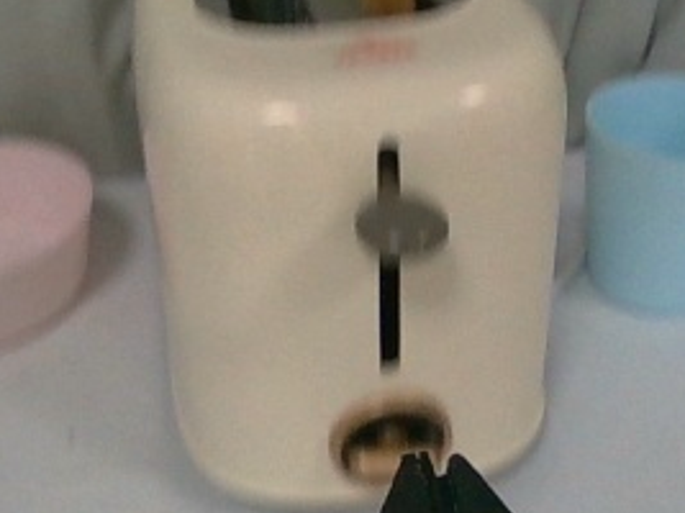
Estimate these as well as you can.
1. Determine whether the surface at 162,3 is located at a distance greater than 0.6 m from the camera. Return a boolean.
false
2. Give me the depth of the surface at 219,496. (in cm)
The surface at 219,496 sits about 36.0 cm away.
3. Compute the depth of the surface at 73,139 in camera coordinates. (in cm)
Roughly 51.6 cm.
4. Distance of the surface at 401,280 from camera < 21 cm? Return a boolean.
false
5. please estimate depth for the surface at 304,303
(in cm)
29.3 cm, roughly.
